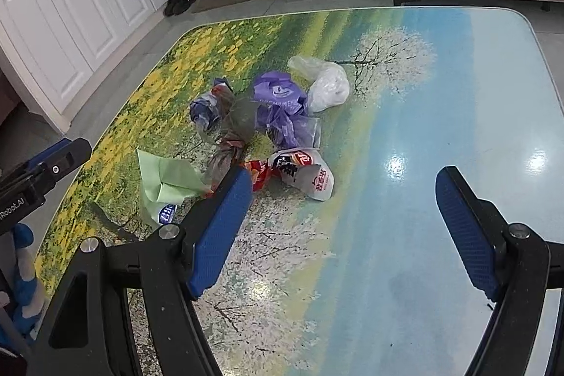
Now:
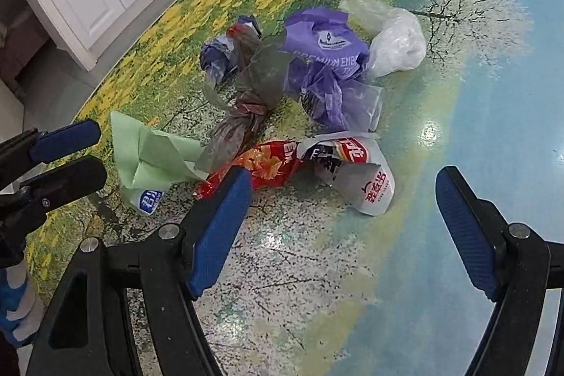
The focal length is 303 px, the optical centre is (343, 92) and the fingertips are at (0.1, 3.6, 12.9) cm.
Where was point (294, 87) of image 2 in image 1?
[261, 125]
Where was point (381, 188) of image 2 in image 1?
[324, 180]
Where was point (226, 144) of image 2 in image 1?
[219, 169]
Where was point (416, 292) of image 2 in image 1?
[358, 246]
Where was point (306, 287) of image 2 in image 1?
[284, 252]
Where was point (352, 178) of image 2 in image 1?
[305, 178]
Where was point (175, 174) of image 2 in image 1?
[188, 190]
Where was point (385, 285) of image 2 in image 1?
[337, 243]
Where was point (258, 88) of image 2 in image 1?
[237, 130]
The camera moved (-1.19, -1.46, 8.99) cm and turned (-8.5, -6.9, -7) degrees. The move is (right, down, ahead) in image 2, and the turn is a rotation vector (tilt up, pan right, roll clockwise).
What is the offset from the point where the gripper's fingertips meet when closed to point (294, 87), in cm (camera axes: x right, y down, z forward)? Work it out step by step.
Same point in image 1: (261, 125)
Lens distortion: small
Without the rotation = (261, 125) rotated by (8.5, 6.9, 7) degrees = (299, 72)
Shift in y = 72 - 87 = -15 px
Pixels from centre = 72 - 92 = -20 px
Depth = (focal length * move down - pixels from centre * move ahead) / shift = (303 * (-1.46) - (-20) * 8.99) / (-15) = (-442.38 - (-179.8)) / (-15) = -262.58 / (-15) = 17.5 cm
Right of the camera = (x - centre x) * depth / focal length = (294 - 343) * 17.5 / 303 = -2.8 cm
Down from the camera = (y - centre y) * depth / focal length = (87 - 92) * 17.5 / 303 = -0.3 cm
Offset = (right, down, depth) - fingertips = (-2.8, -0.3, 17.5) - (0.1, 3.6, 12.9) = (-2.9, -3.9, 4.6) cm
Between the fingers? no
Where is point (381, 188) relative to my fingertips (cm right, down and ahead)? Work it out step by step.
Same point in image 1: (324, 180)
Lens distortion: small
Without the rotation = (324, 180) rotated by (8.5, 6.9, 7) degrees = (353, 132)
Shift in y = 132 - 188 = -56 px
Pixels from centre = 132 - 92 = 40 px
Depth = (focal length * move down - pixels from centre * move ahead) / shift = (303 * (-1.46) - 40 * 8.99) / (-56) = (-442.38 - 359.6) / (-56) = -801.98 / (-56) = 14.3 cm
Right of the camera ~ 1.9 cm
Down from the camera ~ 4.7 cm
Offset = (right, down, depth) - fingertips = (1.9, 4.7, 14.3) - (0.1, 3.6, 12.9) = (1.8, 1.1, 1.4) cm
Between the fingers? maybe
